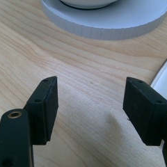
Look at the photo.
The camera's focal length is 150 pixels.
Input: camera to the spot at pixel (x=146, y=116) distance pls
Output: It's 7.5 centimetres away.
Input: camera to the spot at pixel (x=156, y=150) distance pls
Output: It's 10.9 centimetres away.
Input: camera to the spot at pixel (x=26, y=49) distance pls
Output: It's 15.4 centimetres away.
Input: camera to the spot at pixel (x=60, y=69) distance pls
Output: It's 14.3 centimetres away.
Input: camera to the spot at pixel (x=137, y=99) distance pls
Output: It's 8.4 centimetres away.
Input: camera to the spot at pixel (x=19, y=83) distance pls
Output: It's 13.4 centimetres away.
